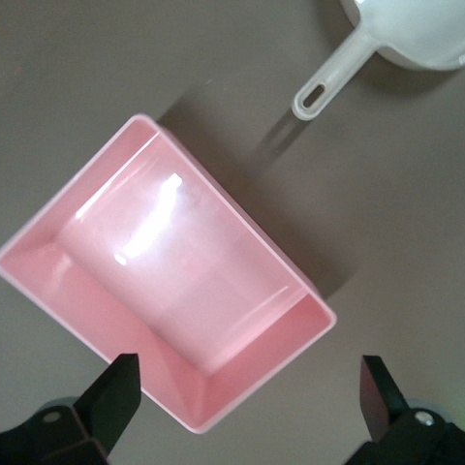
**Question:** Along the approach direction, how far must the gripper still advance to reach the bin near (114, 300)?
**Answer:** approximately 35.9 centimetres

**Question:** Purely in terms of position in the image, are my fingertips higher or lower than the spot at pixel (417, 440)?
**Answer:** higher

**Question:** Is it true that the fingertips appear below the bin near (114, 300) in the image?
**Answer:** yes

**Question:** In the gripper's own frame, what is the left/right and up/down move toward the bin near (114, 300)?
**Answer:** 21.4 centimetres to the left, 6.0 centimetres down

